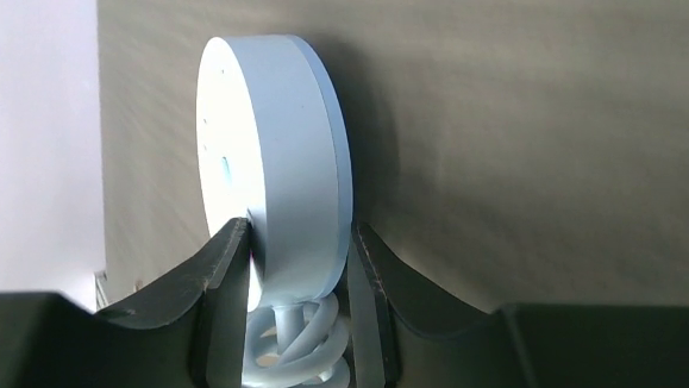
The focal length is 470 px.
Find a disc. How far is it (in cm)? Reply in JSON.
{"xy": [273, 141], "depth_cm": 12.6}
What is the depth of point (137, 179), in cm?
41.0
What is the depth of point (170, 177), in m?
0.331
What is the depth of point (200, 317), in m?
0.078
